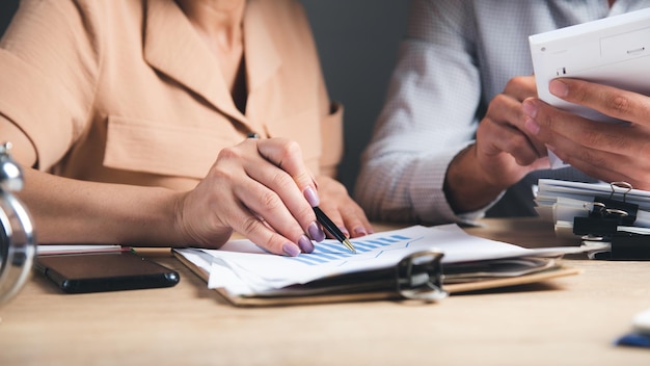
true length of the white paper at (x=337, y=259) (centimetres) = 35.3
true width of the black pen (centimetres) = 0.8
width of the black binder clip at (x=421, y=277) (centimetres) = 3.8
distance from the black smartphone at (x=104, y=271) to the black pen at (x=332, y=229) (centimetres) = 22.1
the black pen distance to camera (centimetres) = 105.9
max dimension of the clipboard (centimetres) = 31.0
